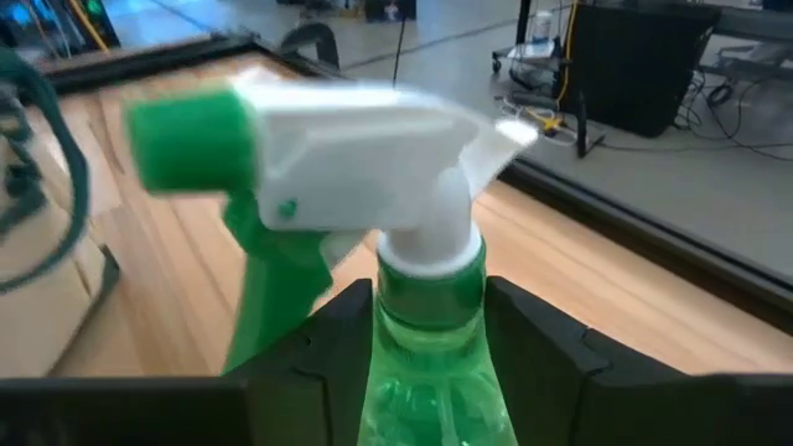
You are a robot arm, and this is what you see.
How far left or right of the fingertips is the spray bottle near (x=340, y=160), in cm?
left: 2.1 cm
